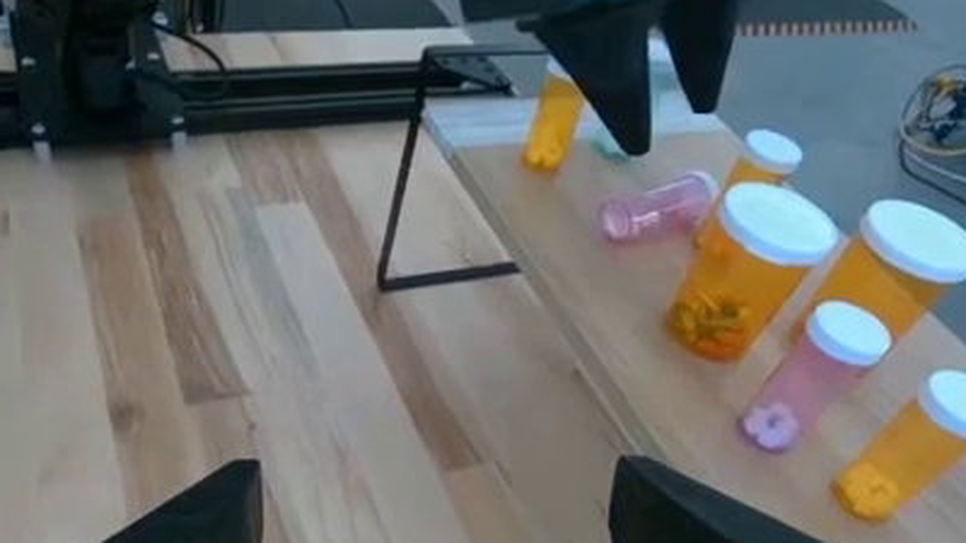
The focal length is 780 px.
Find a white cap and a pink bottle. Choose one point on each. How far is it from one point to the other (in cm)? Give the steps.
White cap: pixel (914, 235), depth ~ 31.7 cm
Pink bottle: pixel (844, 343), depth ~ 27.1 cm
Gap across the image ~ 7.3 cm
Depth gap = 31.7 - 27.1 = 4.6 cm
Total distance = sqrt(gap across the image**2 + depth gap**2) = sqrt(7.3**2 + 4.6**2) = 8.6 cm
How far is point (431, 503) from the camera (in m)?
0.449
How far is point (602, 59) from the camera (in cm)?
33.2
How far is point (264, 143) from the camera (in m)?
0.671
